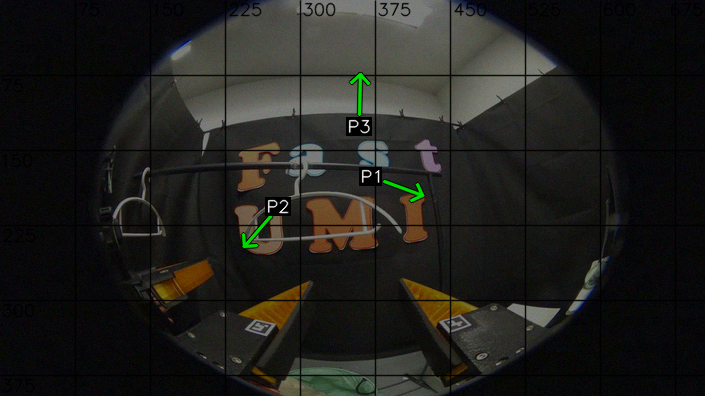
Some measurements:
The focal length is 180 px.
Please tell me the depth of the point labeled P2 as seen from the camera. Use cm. approximately 83.6 centimetres
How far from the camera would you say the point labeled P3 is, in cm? approximately 189.7 centimetres
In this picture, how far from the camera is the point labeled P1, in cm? approximately 103.2 centimetres
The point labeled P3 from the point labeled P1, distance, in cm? approximately 224.0 centimetres
